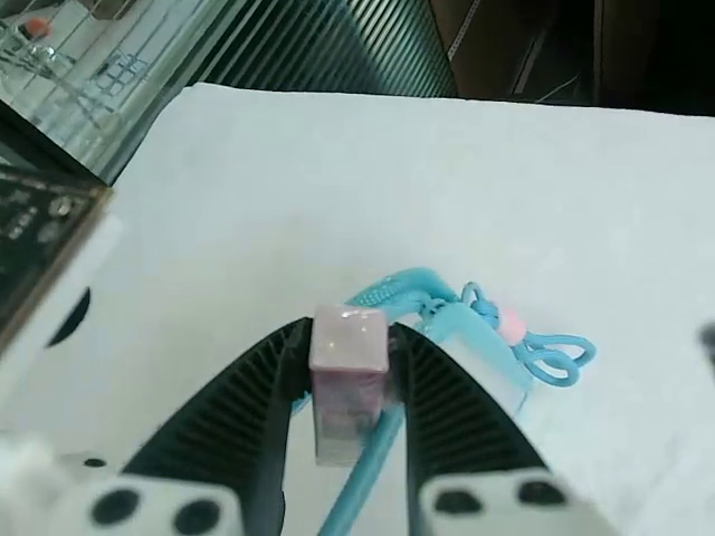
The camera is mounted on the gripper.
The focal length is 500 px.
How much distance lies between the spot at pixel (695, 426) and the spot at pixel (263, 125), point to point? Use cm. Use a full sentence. As the crow flies, the spot at pixel (695, 426) to the spot at pixel (263, 125) is 48.4 centimeters.
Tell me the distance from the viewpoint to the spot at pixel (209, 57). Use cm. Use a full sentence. The camera is separated from the spot at pixel (209, 57) by 78.9 centimeters.
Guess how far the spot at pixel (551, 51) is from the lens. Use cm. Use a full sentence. From where the picture was taken, the spot at pixel (551, 51) is about 160.1 centimeters away.
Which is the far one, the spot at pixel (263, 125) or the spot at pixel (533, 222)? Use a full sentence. Of the spot at pixel (263, 125) and the spot at pixel (533, 222), the more remote from the camera is the spot at pixel (263, 125).
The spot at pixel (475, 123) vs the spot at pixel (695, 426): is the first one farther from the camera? Yes
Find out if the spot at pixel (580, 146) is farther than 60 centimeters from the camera No
